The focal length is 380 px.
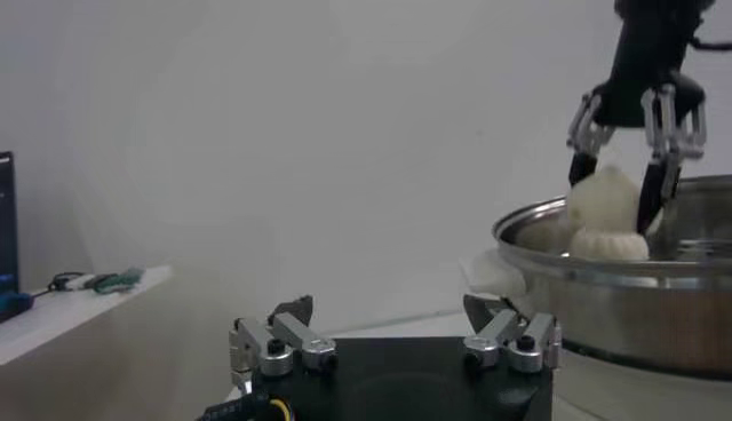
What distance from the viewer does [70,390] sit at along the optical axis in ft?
2.520

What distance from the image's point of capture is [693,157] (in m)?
0.278

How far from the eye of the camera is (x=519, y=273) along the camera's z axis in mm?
309

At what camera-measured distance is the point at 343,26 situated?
0.639 metres

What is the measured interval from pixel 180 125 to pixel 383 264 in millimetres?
448

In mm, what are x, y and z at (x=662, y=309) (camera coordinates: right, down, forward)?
(175, 57, 222)

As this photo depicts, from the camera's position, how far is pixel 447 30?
63.5 centimetres

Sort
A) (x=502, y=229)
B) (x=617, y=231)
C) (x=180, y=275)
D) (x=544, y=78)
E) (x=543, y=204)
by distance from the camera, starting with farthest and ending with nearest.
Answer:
(x=180, y=275) > (x=544, y=78) > (x=543, y=204) > (x=502, y=229) > (x=617, y=231)

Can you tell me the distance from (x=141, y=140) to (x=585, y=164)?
27.74 inches

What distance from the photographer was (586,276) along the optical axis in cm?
25.0

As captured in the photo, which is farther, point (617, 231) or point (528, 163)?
point (528, 163)

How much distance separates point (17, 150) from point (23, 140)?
0.074ft

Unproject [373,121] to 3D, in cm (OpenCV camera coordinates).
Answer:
(0.7, -16.2, 66.2)

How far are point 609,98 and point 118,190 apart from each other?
2.543 feet

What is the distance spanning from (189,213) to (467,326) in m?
0.547

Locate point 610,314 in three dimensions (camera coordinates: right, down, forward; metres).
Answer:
(0.157, 0.065, 0.244)

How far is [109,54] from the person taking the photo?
65.5 centimetres

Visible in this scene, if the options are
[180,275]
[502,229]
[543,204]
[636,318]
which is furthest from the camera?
[180,275]

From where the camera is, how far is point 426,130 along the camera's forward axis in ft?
2.173

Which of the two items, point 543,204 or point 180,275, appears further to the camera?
point 180,275

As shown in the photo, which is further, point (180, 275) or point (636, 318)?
point (180, 275)

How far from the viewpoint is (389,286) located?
0.717 m

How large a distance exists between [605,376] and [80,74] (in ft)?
2.846
